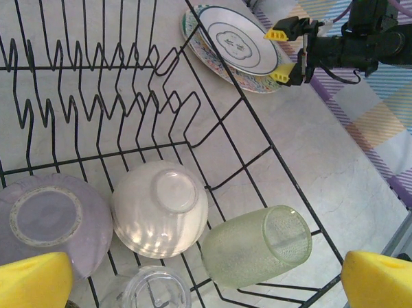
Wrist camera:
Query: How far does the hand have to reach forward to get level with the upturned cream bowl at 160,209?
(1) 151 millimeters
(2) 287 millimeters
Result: 1
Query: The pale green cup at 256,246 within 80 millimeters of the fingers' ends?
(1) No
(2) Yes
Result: 1
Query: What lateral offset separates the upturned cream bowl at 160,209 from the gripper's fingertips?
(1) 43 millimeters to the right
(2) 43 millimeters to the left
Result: 2
